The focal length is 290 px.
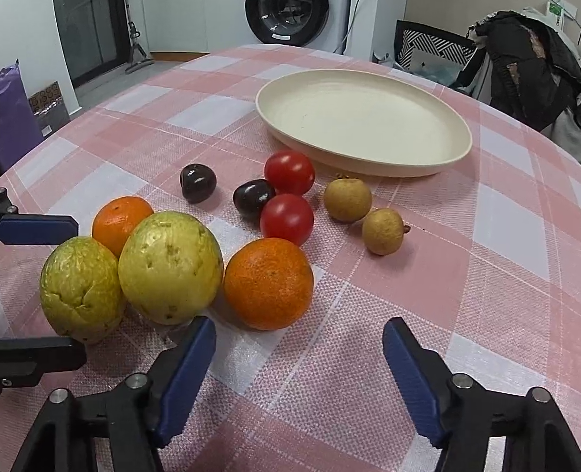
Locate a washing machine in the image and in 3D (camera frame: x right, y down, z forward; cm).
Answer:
[296,0], at (2.1, -119.5, 112.2)

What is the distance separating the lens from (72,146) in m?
0.250

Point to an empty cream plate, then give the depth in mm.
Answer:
(364,123), 247 mm

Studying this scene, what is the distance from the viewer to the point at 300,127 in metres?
0.239

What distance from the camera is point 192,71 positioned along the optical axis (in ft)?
1.219

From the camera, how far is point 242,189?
16.1 cm

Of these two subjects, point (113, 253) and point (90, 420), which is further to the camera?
point (113, 253)

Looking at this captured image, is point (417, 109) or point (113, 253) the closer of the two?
point (113, 253)

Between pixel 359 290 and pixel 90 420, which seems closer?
pixel 90 420

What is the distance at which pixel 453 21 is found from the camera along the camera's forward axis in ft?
3.582

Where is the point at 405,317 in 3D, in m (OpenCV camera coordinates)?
(0.056, 0.040, 0.131)

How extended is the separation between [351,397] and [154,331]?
0.315 feet

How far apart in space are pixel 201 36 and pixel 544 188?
2020 millimetres

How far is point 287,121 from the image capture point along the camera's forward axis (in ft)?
0.808

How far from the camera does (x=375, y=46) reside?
1112 mm

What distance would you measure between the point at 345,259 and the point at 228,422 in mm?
99

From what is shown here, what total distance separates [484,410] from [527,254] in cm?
15.9

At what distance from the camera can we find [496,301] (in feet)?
0.440

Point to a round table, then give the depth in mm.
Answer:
[499,253], 156 mm

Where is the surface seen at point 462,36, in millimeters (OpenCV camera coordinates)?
(936, -1127, 1125)
